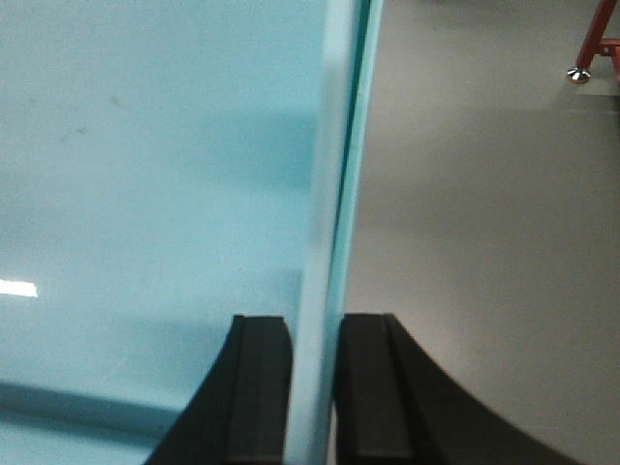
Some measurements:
- the surface at [129, 67] z distance from camera: 7.7 inches
- line length the surface at [258, 304] to the surface at [129, 67]: 4.3 inches
- camera range to the surface at [258, 304]: 7.5 inches
- additional distance the surface at [90, 174] beyond the surface at [457, 406]: 4.9 inches
